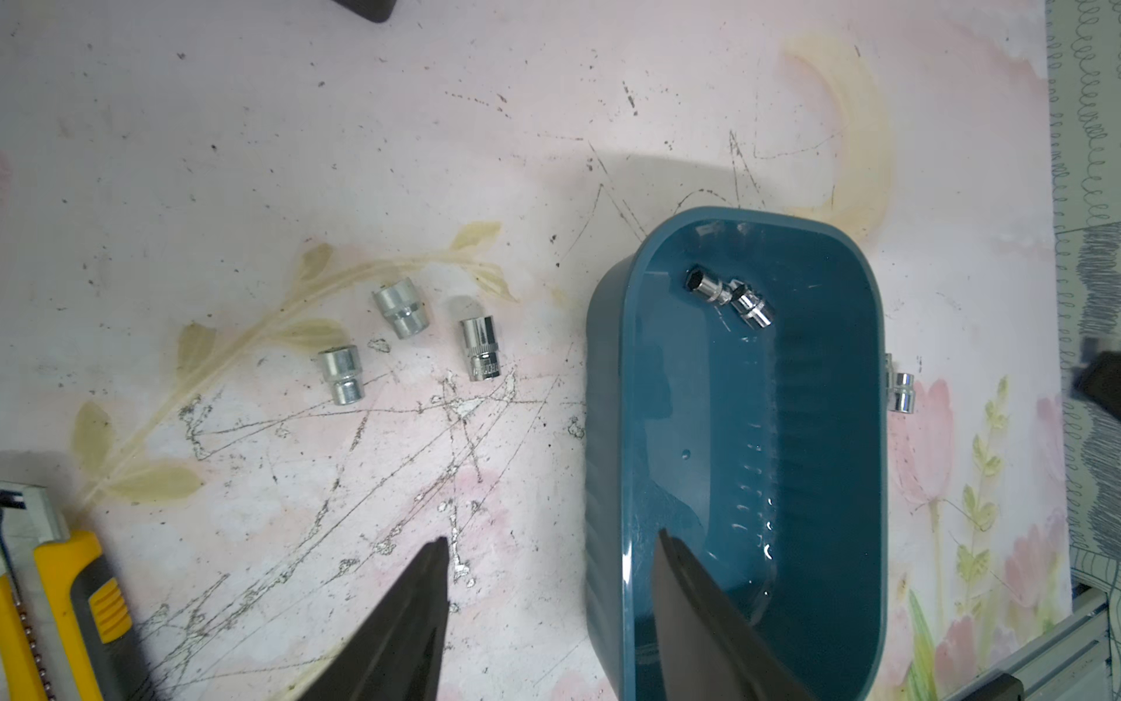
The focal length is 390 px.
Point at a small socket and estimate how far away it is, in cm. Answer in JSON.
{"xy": [340, 361], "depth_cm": 17.1}
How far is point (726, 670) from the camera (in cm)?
6.2
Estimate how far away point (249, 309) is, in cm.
17.1
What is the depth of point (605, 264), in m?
0.232
